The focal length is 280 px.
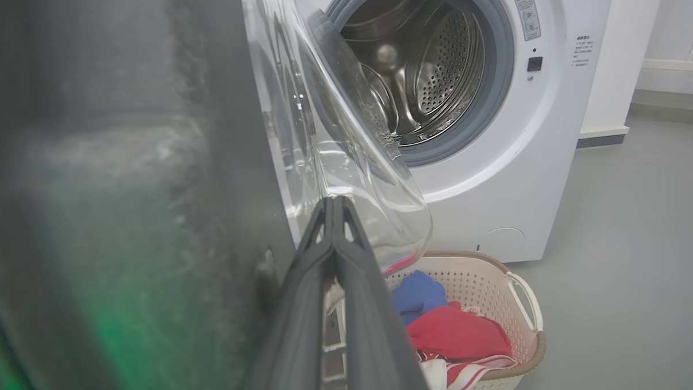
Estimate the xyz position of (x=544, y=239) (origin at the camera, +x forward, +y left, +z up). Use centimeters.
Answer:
(63.5, -45.4, -10.1)

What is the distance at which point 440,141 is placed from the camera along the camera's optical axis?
54.3cm

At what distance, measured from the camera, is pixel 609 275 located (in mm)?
634

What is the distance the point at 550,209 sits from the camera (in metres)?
0.587

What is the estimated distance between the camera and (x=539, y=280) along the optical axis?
654 millimetres

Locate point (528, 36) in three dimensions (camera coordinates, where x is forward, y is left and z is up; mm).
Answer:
(430, -293, 255)

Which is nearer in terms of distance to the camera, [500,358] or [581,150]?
[500,358]

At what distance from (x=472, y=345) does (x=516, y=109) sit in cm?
40.8

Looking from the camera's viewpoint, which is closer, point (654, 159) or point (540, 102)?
point (540, 102)

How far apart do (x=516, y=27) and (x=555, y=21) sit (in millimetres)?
56

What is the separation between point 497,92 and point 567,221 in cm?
55.7

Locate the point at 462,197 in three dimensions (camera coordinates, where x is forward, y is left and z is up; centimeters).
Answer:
(57.3, -23.7, -0.5)

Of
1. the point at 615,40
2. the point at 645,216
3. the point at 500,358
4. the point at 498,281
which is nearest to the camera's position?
the point at 500,358

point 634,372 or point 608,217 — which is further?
point 608,217

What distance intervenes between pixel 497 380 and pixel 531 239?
35.9 centimetres

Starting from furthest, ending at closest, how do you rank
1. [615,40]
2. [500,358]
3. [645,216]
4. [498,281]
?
[615,40] > [645,216] > [498,281] > [500,358]

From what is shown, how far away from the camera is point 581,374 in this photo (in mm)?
481

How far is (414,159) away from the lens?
21.71 inches

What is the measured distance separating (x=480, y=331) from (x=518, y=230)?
0.266m

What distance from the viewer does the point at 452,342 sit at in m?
0.428

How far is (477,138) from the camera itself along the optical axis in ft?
1.730

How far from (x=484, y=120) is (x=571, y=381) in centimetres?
48.6

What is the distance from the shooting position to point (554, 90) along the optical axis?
457 mm
